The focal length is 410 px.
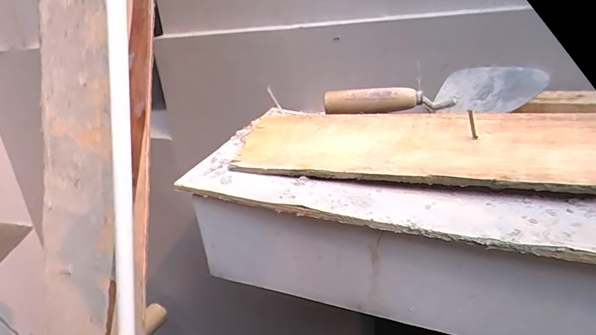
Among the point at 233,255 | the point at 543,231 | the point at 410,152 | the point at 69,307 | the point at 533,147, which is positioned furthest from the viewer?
the point at 69,307

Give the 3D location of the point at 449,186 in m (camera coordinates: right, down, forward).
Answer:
(0.150, 0.018, 0.405)

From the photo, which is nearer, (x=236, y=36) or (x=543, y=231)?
(x=543, y=231)

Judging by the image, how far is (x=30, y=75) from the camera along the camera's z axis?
1.03 meters

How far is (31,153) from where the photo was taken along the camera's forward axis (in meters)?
1.12

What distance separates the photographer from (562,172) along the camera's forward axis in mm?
363

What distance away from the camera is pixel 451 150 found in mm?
427

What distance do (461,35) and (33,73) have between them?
1.00m

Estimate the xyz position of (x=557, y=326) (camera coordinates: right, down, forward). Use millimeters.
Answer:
(227, 139, 357)

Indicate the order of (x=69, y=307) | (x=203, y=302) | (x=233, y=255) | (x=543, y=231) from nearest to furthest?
1. (x=543, y=231)
2. (x=233, y=255)
3. (x=69, y=307)
4. (x=203, y=302)

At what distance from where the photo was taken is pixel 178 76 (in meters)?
0.87

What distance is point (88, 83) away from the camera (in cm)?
60.6

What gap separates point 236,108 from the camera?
32.39 inches

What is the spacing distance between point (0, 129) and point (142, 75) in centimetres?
88.2

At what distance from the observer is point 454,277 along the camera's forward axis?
384 millimetres

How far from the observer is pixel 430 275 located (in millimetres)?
396

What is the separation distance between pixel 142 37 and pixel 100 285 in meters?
0.38

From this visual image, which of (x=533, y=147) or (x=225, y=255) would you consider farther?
(x=225, y=255)

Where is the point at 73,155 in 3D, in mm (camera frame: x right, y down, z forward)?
(-353, -19, 642)

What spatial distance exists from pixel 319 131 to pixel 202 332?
0.76 m

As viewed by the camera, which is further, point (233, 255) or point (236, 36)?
point (236, 36)

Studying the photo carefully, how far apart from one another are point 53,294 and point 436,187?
2.213 ft

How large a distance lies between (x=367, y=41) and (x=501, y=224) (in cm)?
37.5
